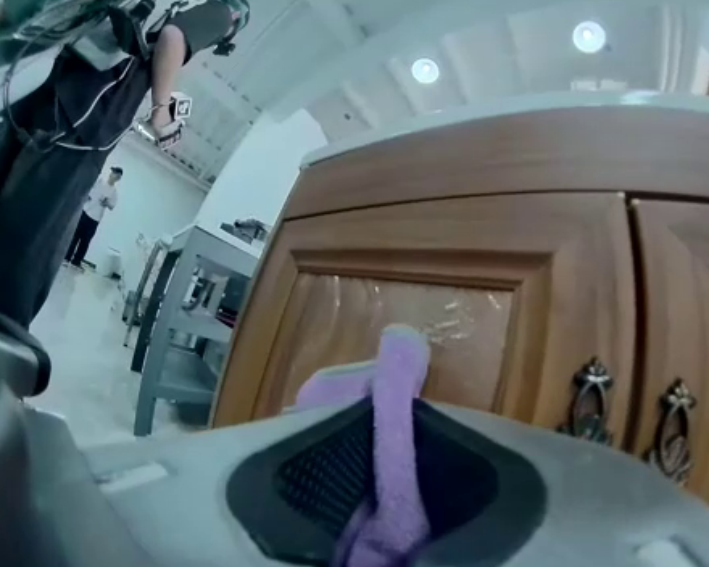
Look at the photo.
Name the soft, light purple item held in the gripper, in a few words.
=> a purple cloth
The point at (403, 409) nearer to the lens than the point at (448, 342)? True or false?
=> True.
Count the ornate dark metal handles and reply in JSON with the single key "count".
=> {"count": 2}
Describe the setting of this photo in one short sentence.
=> It is a bright indoor room with white walls and a pale, shiny floor.
